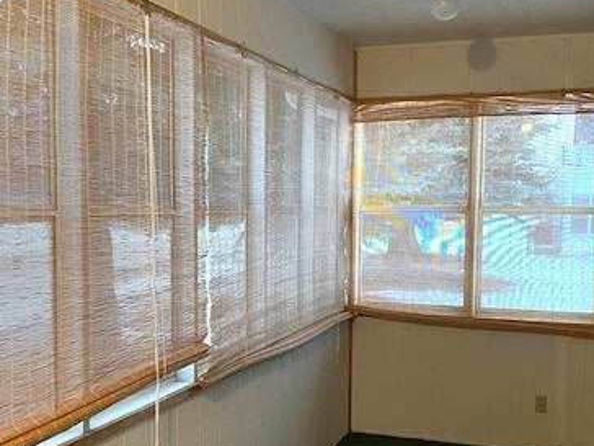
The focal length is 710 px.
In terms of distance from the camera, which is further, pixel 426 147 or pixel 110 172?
pixel 426 147

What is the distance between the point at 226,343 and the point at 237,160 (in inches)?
29.4

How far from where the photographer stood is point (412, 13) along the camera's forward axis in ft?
11.9

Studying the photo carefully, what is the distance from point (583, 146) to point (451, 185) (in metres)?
0.78

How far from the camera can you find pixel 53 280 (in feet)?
6.30

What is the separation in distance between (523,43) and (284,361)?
91.5 inches

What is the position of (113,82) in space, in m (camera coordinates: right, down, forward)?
(-0.55, -0.42, 2.14)

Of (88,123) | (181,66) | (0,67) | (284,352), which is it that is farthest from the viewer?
(284,352)

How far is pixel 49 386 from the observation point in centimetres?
191

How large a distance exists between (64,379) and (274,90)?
1785 mm

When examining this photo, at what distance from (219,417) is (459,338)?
1995 millimetres

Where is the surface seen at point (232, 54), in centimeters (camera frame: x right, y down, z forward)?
(-26, -68, 289)

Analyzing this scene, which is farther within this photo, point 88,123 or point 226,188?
point 226,188

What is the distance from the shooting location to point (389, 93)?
4.46 meters

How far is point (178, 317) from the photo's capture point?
8.30ft

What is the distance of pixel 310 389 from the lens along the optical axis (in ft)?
12.8

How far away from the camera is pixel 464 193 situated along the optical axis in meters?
4.27

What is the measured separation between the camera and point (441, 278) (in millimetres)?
4366

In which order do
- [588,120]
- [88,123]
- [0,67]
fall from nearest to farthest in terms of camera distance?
[0,67] → [88,123] → [588,120]

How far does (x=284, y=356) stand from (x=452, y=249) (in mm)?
1394

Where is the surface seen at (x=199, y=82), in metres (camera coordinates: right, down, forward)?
(-0.36, -0.51, 2.63)

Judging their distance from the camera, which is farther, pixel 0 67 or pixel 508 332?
pixel 508 332

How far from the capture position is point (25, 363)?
5.96 feet
